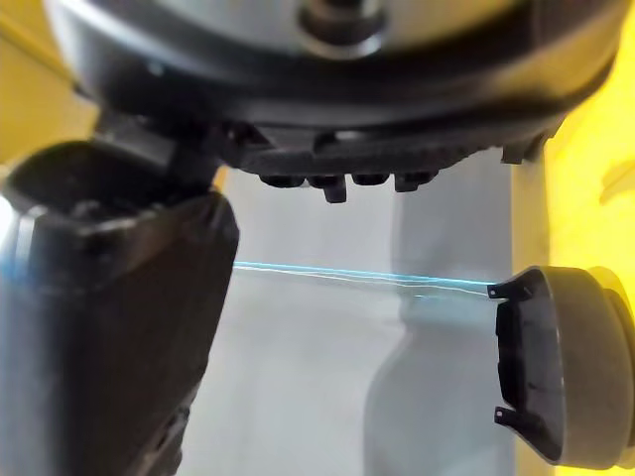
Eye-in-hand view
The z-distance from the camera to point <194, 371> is 7.3 cm.
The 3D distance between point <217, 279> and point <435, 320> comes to 90.6 cm.
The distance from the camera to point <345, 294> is 98.0 cm.
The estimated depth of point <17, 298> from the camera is 4.3 cm.
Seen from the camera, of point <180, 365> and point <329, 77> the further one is point <180, 365>.
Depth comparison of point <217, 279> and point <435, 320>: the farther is point <435, 320>.
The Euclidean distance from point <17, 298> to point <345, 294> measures 95.7 cm.
